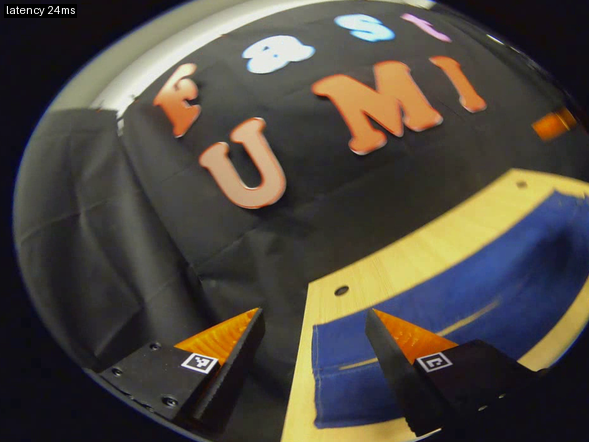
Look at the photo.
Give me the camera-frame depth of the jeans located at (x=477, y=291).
10.1 inches.
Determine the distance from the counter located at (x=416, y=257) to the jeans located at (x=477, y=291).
10.6 inches.
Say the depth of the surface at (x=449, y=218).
22.3 inches.
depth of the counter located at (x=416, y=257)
20.6 inches.
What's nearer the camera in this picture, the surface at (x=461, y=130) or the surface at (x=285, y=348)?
The surface at (x=461, y=130).
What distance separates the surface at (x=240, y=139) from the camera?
20.7 inches.
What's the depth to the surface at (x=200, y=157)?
22.9 inches.
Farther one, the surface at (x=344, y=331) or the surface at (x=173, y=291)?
The surface at (x=173, y=291).
